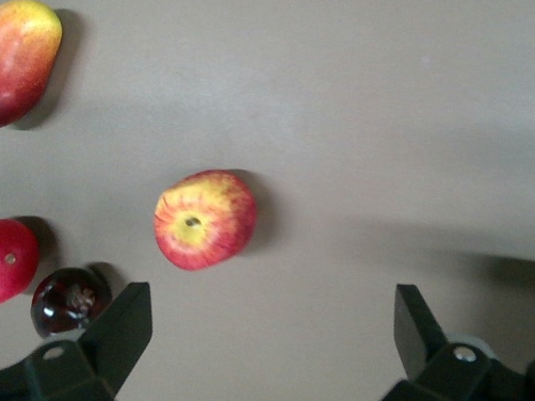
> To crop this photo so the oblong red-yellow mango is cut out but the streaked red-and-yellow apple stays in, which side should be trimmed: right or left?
left
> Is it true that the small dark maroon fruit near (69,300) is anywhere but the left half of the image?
no
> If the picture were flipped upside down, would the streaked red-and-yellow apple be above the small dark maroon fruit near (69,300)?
no
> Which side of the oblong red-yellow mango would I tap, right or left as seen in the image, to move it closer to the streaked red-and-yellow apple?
left
